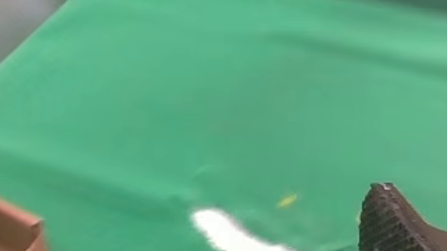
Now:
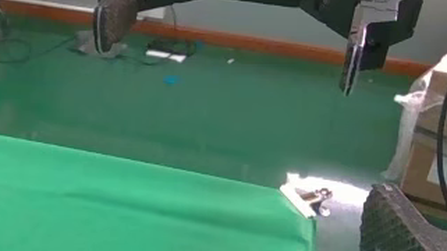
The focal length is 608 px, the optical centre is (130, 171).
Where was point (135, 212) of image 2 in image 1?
[358, 63]
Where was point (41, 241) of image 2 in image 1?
[239, 95]
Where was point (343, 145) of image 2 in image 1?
out of view
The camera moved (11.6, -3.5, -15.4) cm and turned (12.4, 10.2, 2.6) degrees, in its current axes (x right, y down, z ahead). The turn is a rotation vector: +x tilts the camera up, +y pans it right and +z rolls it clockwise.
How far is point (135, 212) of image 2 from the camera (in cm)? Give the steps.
Match in image 1: (358, 63)
Lens distortion: small
With the camera's turn undone = (358, 63) rotated by (-12.4, -10.2, -2.6) degrees = (236, 191)
Parallax in x = 236 - 135 = 101 px
Pixels from centre = 236 - 130 = 106 px
Depth = (focal length * move right - pixels from centre * move ahead) / parallax = (608 * 11.6 - 106 * (-15.4)) / 101 = (7052.8 - (-1632.4)) / 101 = 8685.2 / 101 = 86.0 cm
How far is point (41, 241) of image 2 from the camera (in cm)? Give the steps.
Match in image 1: (239, 95)
Lens distortion: small
With the camera's turn undone = (239, 95) rotated by (-12.4, -10.2, -2.6) degrees = (129, 225)
Parallax in x = 129 - 41 = 88 px
Pixels from centre = 129 - 130 = -1 px
Depth = (focal length * move right - pixels from centre * move ahead) / parallax = (608 * 11.6 - (-1) * (-15.4)) / 88 = (7052.8 - 15.4) / 88 = 7037.4 / 88 = 80.0 cm
